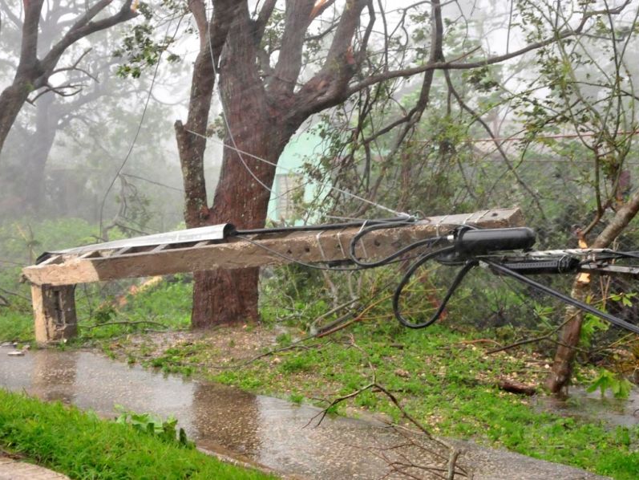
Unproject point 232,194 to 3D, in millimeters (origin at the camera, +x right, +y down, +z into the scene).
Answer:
(-1117, -579, 9658)

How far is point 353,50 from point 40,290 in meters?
5.04

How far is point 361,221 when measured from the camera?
496 centimetres

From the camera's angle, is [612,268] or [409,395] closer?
[612,268]

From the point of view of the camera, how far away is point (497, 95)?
30.6 ft

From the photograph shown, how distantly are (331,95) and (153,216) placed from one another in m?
11.5

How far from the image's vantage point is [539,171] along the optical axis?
923 centimetres

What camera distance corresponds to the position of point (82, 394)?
22.1ft

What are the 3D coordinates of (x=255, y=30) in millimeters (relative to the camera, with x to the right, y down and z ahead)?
(-831, -2703, 9787)

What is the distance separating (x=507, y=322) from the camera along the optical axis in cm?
923

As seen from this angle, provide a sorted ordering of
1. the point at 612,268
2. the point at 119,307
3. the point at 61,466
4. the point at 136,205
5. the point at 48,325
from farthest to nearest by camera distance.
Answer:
the point at 136,205 > the point at 119,307 > the point at 48,325 > the point at 61,466 > the point at 612,268

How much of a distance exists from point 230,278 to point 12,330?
3.20m

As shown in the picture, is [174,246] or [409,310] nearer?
[174,246]

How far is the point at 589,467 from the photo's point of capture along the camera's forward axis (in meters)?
5.02

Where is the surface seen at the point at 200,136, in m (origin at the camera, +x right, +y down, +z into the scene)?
(-1.52, -1.31, 9.61)

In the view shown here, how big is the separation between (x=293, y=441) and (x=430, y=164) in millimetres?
5469

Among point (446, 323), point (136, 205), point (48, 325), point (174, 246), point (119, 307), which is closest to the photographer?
point (174, 246)

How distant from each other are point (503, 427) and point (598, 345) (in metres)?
2.93

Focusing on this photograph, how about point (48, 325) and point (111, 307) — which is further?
point (111, 307)

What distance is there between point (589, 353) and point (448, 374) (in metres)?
1.71

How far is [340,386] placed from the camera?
694 centimetres

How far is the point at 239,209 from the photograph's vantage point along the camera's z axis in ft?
31.6

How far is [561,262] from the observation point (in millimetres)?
3549
